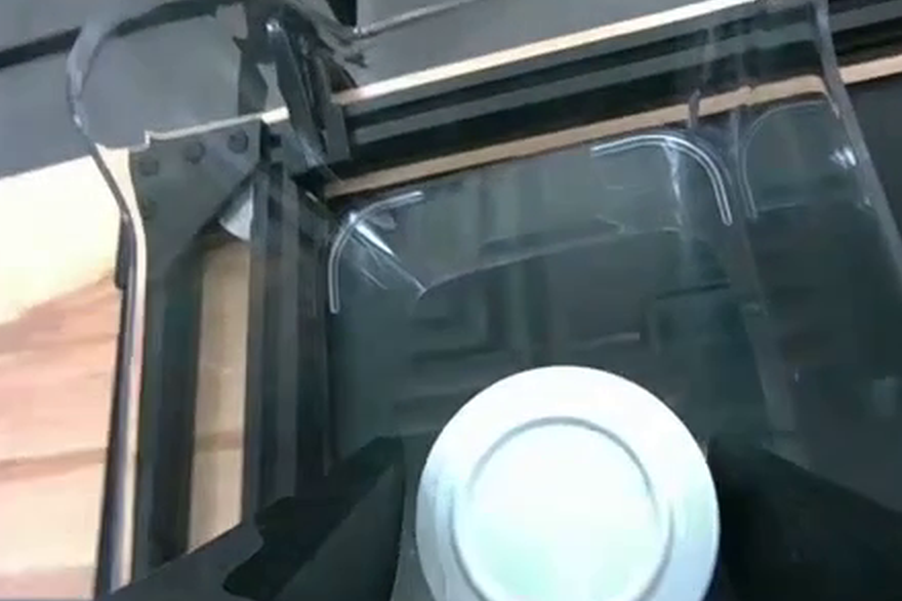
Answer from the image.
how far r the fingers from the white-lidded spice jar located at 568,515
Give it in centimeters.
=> roughly 2.4 centimeters
